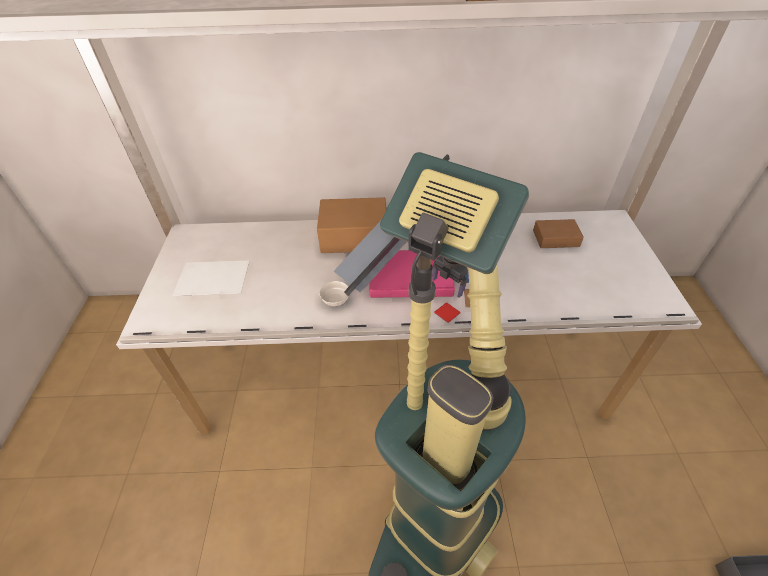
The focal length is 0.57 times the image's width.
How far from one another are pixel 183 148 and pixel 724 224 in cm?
311.3

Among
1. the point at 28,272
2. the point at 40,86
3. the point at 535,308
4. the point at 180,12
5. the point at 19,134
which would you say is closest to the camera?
the point at 180,12

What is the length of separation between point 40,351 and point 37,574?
3.932 ft

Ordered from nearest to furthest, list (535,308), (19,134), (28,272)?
(535,308)
(19,134)
(28,272)

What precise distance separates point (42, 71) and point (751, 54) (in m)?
3.177

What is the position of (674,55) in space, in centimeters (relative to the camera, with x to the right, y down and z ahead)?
(130.9, -104.8, 202.5)

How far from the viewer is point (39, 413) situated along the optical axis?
2.423 m

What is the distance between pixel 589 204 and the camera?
247.0 cm

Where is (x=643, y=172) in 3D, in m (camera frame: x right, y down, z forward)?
(1.174, -0.523, 2.033)

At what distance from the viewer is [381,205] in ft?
6.602

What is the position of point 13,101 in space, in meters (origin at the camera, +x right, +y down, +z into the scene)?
(-1.715, -0.863, 2.080)

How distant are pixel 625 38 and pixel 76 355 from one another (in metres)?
3.288

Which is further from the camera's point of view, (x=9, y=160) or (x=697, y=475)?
(x=9, y=160)

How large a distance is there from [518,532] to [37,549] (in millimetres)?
2111

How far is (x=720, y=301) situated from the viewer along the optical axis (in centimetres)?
282.8

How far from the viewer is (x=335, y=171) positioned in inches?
89.48

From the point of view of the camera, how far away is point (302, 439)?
2.296 meters

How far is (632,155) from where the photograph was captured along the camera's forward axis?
7.821 ft

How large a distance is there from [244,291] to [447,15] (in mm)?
1280

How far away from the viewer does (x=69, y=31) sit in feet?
3.326

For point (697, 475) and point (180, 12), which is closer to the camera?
point (180, 12)

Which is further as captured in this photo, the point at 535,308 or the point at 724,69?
the point at 724,69

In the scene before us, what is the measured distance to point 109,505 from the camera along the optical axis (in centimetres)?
208.9
